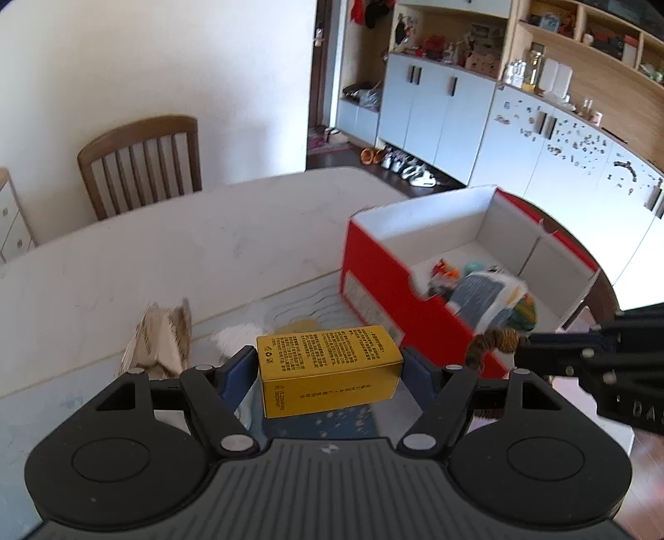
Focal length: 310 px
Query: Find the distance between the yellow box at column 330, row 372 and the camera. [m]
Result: About 0.127 m.
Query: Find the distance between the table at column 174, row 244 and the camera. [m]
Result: About 0.424 m.
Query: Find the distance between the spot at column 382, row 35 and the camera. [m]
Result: About 2.281 m.
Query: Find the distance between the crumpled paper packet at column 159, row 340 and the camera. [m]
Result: About 0.262 m.
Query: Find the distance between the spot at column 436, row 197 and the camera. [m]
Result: About 0.366 m.
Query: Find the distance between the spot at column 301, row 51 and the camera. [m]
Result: About 1.032 m.
